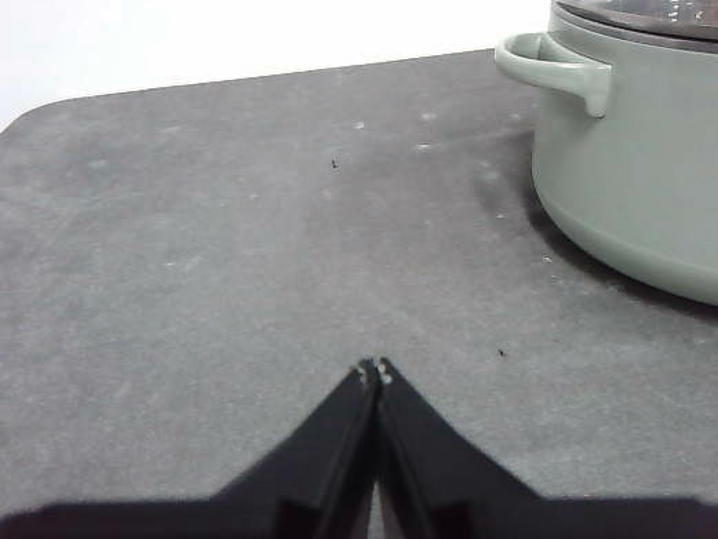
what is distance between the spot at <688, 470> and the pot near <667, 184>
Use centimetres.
About 12.2 centimetres.

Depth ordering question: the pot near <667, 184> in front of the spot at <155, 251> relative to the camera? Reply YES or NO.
YES.

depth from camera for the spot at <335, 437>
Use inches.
About 3.7 inches.

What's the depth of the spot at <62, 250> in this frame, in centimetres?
About 43.6 centimetres.

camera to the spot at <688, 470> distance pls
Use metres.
About 0.241 metres.

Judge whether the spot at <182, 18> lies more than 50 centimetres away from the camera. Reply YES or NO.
YES.

